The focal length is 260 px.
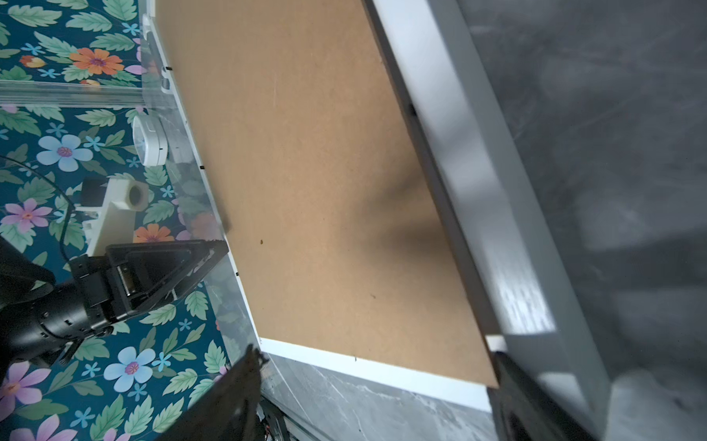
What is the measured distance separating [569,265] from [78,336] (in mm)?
368

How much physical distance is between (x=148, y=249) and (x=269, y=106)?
0.19 metres

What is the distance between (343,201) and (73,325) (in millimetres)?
275

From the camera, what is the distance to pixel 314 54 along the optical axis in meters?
0.12

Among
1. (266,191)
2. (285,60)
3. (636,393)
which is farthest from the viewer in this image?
(266,191)

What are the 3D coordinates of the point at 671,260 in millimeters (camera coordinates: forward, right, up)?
(68, 91, -11)

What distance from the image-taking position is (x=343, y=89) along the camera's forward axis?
4.57 inches

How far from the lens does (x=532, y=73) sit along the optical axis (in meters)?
0.08

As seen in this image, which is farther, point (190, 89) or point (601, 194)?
point (190, 89)

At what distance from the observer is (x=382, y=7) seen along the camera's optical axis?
95 millimetres

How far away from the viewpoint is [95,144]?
0.73 meters

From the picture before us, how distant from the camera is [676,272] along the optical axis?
0.07m

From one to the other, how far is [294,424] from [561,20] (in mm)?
484

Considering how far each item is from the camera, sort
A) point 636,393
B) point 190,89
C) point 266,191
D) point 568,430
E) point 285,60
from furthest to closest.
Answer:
point 190,89 → point 266,191 → point 285,60 → point 636,393 → point 568,430

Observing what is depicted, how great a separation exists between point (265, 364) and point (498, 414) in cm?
43.7

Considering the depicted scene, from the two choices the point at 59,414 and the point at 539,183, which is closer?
the point at 539,183

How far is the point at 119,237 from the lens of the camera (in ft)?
0.94

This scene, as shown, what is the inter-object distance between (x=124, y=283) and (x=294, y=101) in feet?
0.74

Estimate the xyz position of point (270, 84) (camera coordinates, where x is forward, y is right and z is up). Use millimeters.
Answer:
(161, -50, 77)

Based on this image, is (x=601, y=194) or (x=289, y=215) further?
(x=289, y=215)

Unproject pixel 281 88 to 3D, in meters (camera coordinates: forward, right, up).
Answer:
(0.154, -0.041, 0.072)

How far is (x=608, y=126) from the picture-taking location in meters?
0.07

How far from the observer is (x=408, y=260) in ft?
0.40
